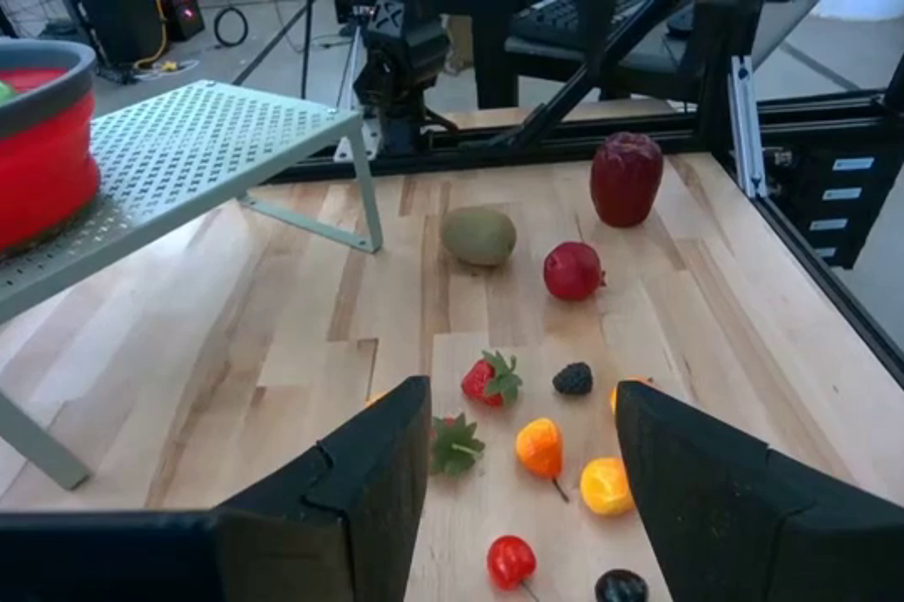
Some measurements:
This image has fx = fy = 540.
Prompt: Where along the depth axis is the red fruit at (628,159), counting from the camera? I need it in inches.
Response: About 19.0 in from the camera.

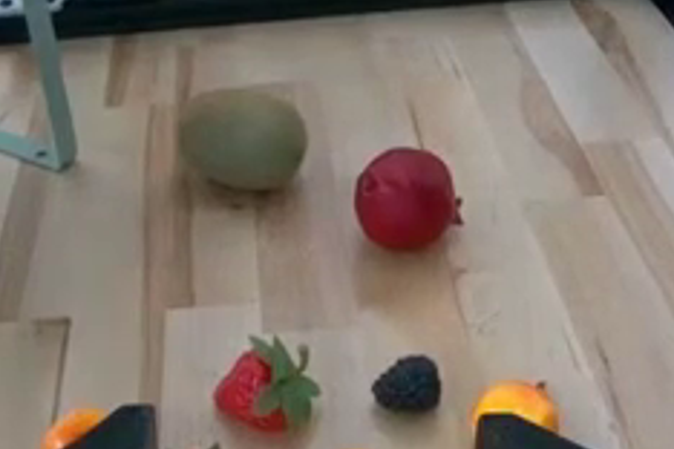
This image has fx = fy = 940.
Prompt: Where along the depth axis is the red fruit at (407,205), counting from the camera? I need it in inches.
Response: About 16.7 in from the camera.

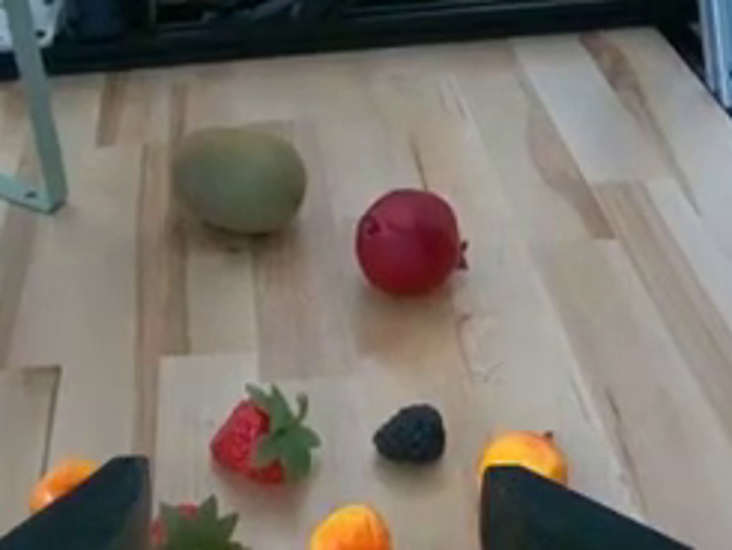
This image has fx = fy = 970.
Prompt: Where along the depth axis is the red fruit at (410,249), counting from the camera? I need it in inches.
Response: About 16.7 in from the camera.

